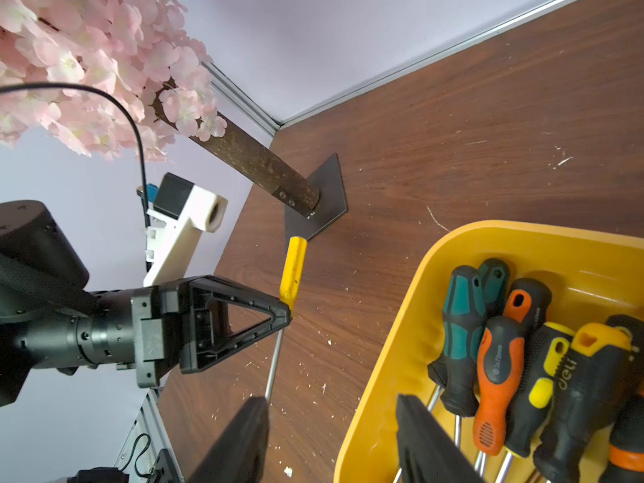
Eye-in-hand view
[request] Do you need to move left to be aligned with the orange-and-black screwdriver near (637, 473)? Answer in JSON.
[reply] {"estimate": false}
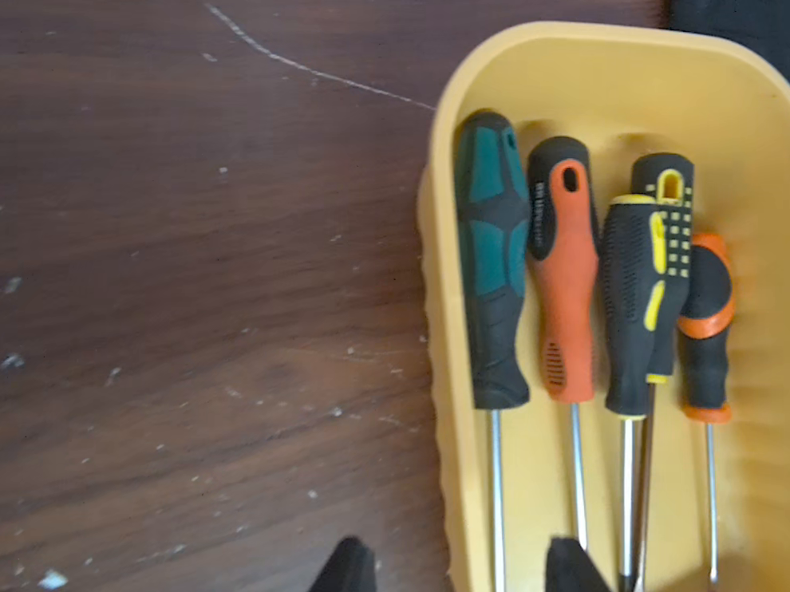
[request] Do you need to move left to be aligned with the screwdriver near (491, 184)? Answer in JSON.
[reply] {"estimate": false}
